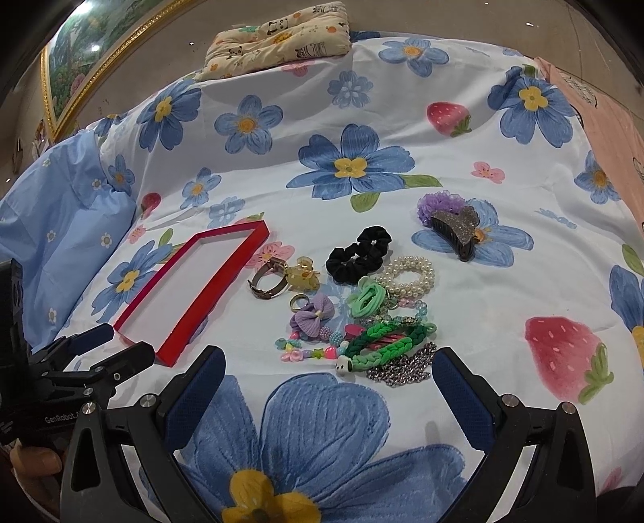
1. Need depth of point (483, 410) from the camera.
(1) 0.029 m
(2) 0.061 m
(2) 0.061 m
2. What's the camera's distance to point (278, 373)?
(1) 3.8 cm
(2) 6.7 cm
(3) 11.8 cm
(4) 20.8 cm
(4) 20.8 cm
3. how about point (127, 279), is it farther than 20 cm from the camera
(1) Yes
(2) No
(1) Yes
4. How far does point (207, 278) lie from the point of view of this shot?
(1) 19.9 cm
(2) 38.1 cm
(2) 38.1 cm
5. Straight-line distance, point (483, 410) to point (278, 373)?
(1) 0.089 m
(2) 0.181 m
(2) 0.181 m
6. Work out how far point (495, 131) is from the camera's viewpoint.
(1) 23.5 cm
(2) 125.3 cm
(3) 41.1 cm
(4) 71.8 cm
(3) 41.1 cm
